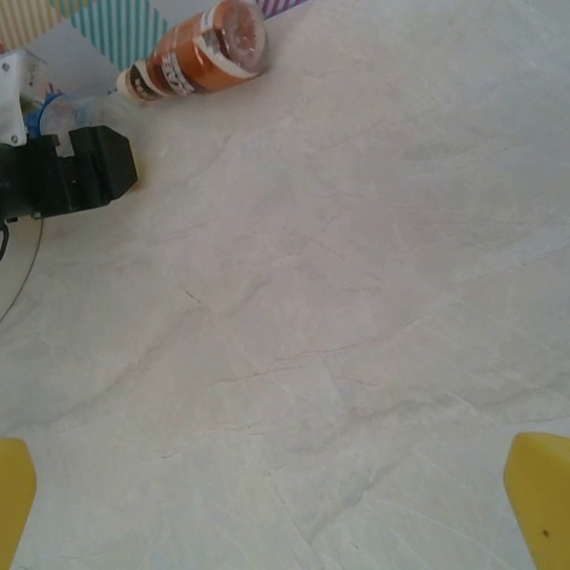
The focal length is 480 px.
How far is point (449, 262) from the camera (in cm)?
26.3
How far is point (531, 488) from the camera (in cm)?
8.5
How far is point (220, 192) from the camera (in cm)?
37.8
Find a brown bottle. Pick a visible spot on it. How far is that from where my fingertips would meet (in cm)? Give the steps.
Where the fingertips would meet: at (267, 460), depth ≈ 9.3 cm
Brown bottle: at (215, 51), depth ≈ 35.7 cm
Forward = object depth - fingertip depth = 35.7 - 9.3 = 26.4 cm
Right of the fingertips ≈ -3.5 cm
Down from the fingertips ≈ -20.9 cm
Total distance = √(forward² + right² + down²) = √(26.4² + (-3.5)² + (-20.9)²) = 33.9 cm
